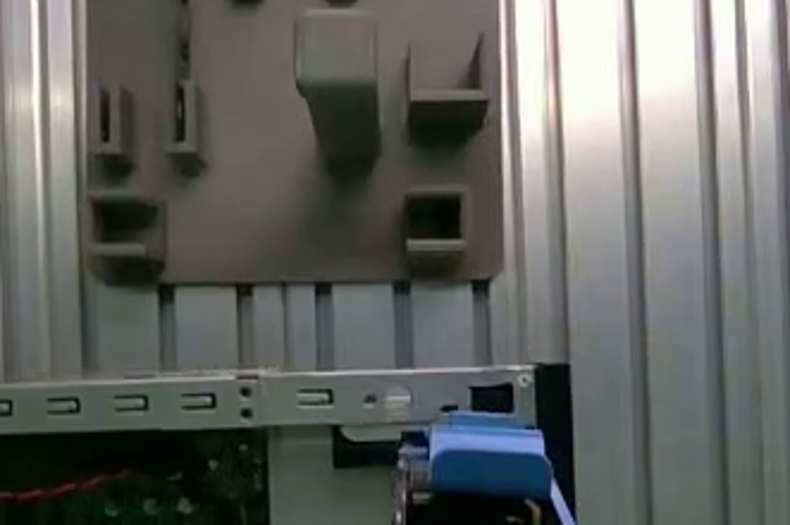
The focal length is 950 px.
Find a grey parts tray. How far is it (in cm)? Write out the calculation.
Pixel: (215, 184)
Edges: (86, 64), (496, 56)
Span in pixels = √((496 − 86)² + (64 − 56)²) = 410 px
Physical span ≈ 20.3 cm
Distance = focal length × physical span ÷ span in pixels = 950 × 20.3 ÷ 410 = 47.0 cm
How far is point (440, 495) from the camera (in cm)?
13.5
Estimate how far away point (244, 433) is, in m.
0.46
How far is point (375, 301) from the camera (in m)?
0.48
